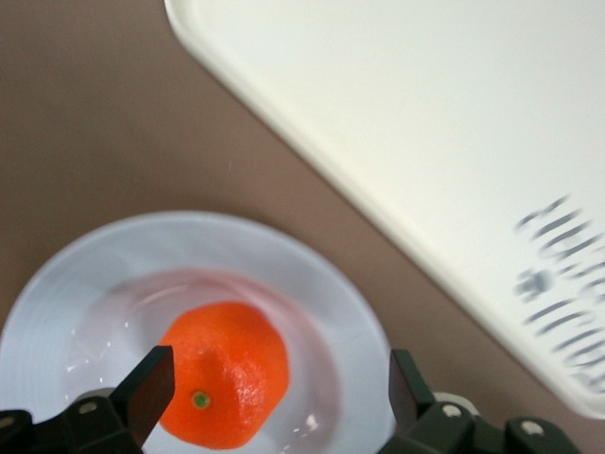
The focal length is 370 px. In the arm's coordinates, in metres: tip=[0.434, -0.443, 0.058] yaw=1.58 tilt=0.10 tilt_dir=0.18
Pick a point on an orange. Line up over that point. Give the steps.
Orange: pixel (232, 375)
Spot straight below the gripper: (285, 324)
Error right in the image ≈ -0.023 m
Error up in the image ≈ -0.006 m
Image right, in the arm's axes = (cos(yaw), sin(yaw)) = (cos(1.58), sin(1.58)) = (-0.009, 1.000)
Image up, in the arm's axes = (-sin(yaw), cos(yaw)) = (-1.000, -0.009)
Move = error right · image right + error up · image up = -0.023 · (-0.009, 1.000) + (-0.006) · (-1.000, -0.009) = (0.006, -0.023) m
Goal = tip + move = (0.434, -0.443) + (0.006, -0.023) = (0.440, -0.466) m
Distance to move = √(0.006² + (-0.023)²) = 0.024 m
Lined up to begin with (within 0.02 m)? 0.024 ≥ 0.02, so no
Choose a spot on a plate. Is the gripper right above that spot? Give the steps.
Plate: pixel (104, 300)
Spot straight below the gripper: (285, 324)
Error right in the image ≈ -0.099 m
Error up in the image ≈ 0.019 m
Image right, in the arm's axes = (cos(yaw), sin(yaw)) = (cos(1.58), sin(1.58)) = (-0.009, 1.000)
Image up, in the arm's axes = (-sin(yaw), cos(yaw)) = (-1.000, -0.009)
Move = error right · image right + error up · image up = -0.099 · (-0.009, 1.000) + 0.019 · (-1.000, -0.009) = (-0.018, -0.099) m
Goal = tip + move = (0.434, -0.443) + (-0.018, -0.099) = (0.416, -0.542) m
Distance to move = √((-0.018)² + (-0.099)²) = 0.101 m
Lined up (within 0.02 m)? 0.101 ≥ 0.02, so no
